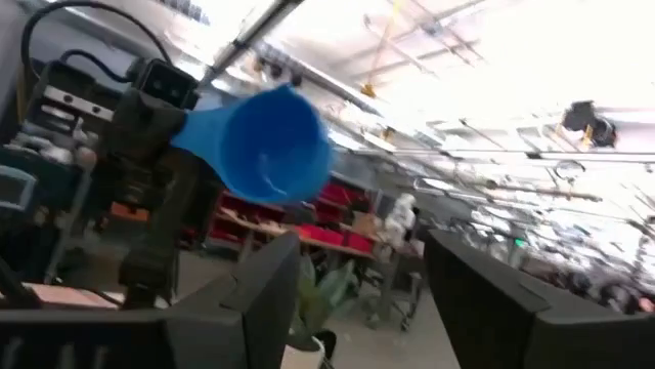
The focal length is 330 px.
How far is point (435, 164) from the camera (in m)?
5.58
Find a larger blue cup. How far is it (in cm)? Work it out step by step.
Position in the image: (258, 138)
Edges: (239, 102), (266, 202)
Apparent size = sqrt((266 - 239)^2 + (202 - 102)^2) = 104 px
True size ≈ 6.9 cm
Depth = focal length * true size / apparent size = 330 * 6.9 / 104 = 21.9 cm
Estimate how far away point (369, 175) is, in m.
5.82
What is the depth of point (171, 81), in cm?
34.6
